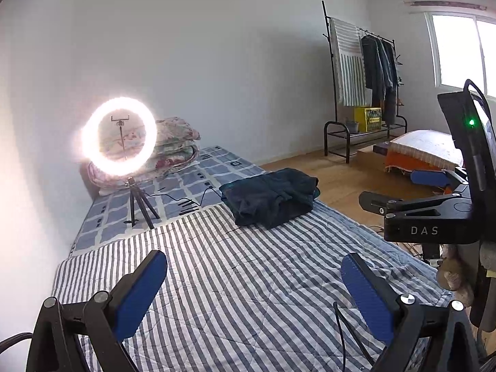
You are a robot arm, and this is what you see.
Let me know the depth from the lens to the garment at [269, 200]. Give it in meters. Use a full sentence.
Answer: The garment at [269, 200] appears at a camera distance of 0.705 m.
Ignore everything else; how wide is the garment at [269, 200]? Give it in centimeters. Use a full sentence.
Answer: The garment at [269, 200] is approximately 32.0 cm in width.
